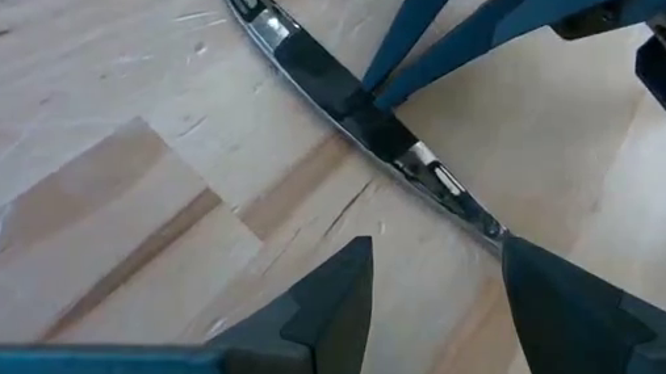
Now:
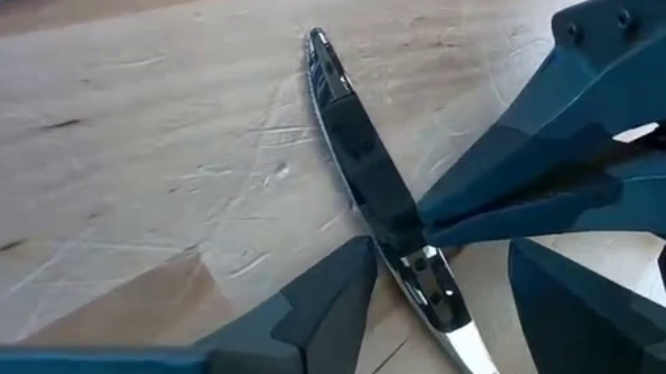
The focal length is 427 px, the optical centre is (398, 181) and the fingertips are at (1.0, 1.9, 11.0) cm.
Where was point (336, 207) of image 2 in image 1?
[263, 73]
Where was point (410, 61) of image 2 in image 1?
out of view
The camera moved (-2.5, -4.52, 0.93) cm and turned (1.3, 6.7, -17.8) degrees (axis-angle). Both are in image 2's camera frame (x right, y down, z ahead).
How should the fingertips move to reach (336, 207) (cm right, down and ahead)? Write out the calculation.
In image 1: (263, 73)
Lens distortion: small
With the camera's turn undone = (263, 73) rotated by (-1.3, -6.7, 17.8) degrees = (248, 34)
Parallax in y = 34 - 207 = -173 px
Pixels from centre = 34 - 181 = -147 px
Depth = (focal length * move down - pixels from centre * move ahead) / parallax = (427 * (-4.52) - (-147) * 0.93) / (-173) = (-1930.04 - (-136.71)) / (-173) = -1793.33 / (-173) = 10.4 cm
Right of the camera = (x - centre x) * depth / focal length = (336 - 398) * 10.4 / 427 = -1.5 cm
Down from the camera = (y - centre y) * depth / focal length = (207 - 181) * 10.4 / 427 = 0.6 cm
From the fingertips = (right, down, depth) - fingertips = (-1.5, 0.6, 10.4) - (1.0, 1.9, 11.0) = (-2.5, -1.3, -0.6) cm
Would the fingertips close on that exact spot? maybe
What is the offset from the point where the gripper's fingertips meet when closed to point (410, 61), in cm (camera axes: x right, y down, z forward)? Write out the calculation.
In image 1: out of view, so can't triangulate
Depth ~ 11.9 cm
Right of the camera = (x - centre x) * depth / focal length = (410 - 398) * 11.9 / 427 = 0.3 cm
Down from the camera = (y - centre y) * depth / focal length = (61 - 181) * 11.9 / 427 = -3.3 cm
From the fingertips = (right, down, depth) - fingertips = (0.3, -3.3, 11.9) - (1.0, 1.9, 11.0) = (-0.7, -5.2, 0.9) cm
Would the fingertips close on that exact spot? no
